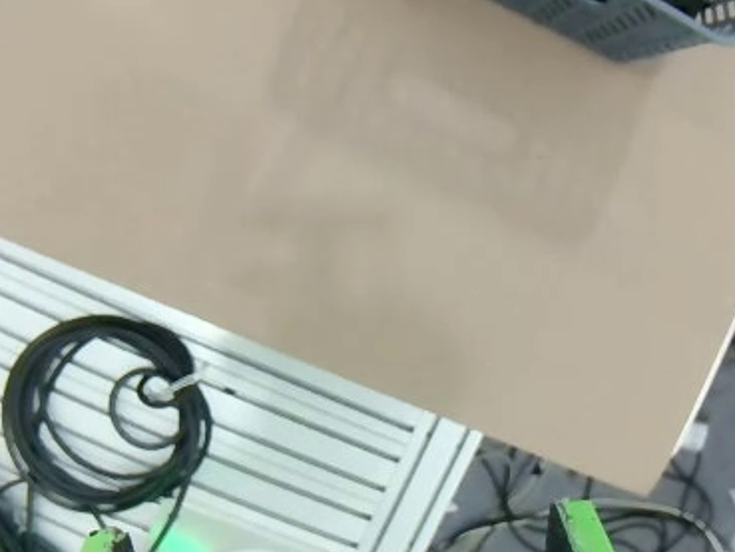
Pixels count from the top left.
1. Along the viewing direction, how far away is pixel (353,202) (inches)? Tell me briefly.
Along the camera's viewing axis, pixel (353,202) is 17.7 in out.
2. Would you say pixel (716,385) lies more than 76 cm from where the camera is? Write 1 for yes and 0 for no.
1
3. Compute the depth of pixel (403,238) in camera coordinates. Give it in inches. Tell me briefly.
In this image, the depth of pixel (403,238) is roughly 17.9 in.
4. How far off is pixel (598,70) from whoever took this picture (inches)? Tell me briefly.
From the viewpoint of this photo, pixel (598,70) is 18.0 in away.
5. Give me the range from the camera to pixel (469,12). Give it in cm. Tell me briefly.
From the viewpoint of this photo, pixel (469,12) is 44.6 cm away.
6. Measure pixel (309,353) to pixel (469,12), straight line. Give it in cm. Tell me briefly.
The straight-line distance between pixel (309,353) and pixel (469,12) is 24.1 cm.
